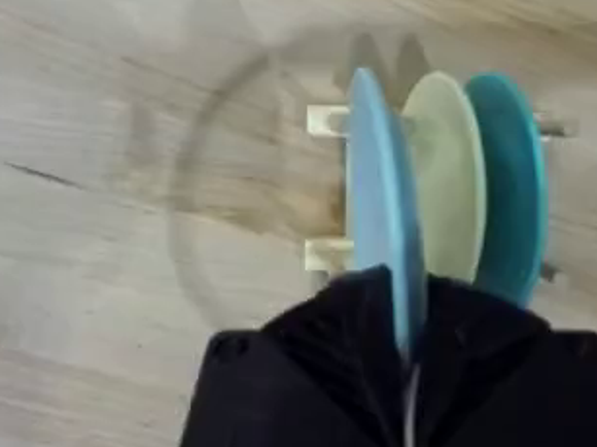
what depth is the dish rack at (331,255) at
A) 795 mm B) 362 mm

B

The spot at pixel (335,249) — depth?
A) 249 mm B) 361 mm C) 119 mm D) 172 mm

B

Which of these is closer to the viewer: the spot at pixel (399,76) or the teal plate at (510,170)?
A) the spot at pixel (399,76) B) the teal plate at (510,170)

B

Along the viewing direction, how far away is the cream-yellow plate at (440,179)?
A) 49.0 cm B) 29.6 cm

B

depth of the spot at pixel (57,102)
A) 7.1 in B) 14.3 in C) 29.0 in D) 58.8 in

B

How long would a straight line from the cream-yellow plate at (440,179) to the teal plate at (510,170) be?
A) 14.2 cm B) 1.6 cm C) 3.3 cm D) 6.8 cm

C

